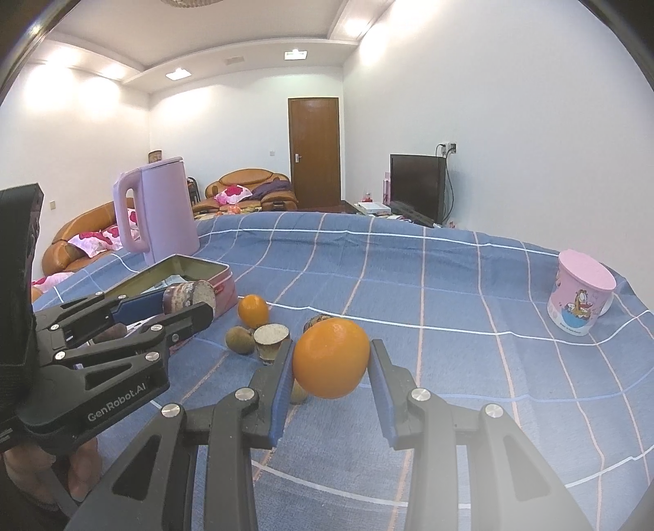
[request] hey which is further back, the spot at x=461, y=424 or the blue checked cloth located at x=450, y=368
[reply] The blue checked cloth located at x=450, y=368
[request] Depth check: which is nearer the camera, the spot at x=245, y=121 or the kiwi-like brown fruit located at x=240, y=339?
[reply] The kiwi-like brown fruit located at x=240, y=339
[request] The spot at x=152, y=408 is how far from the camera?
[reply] 6.1 inches
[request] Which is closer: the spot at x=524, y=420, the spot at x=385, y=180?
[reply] The spot at x=524, y=420
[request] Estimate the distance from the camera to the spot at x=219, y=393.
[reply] 7.2 inches
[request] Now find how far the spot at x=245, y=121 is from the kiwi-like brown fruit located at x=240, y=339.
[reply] 174.7 inches
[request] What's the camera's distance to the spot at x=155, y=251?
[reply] 16.6 inches
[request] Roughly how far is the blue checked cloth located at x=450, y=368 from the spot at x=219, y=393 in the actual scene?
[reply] 8.0 inches
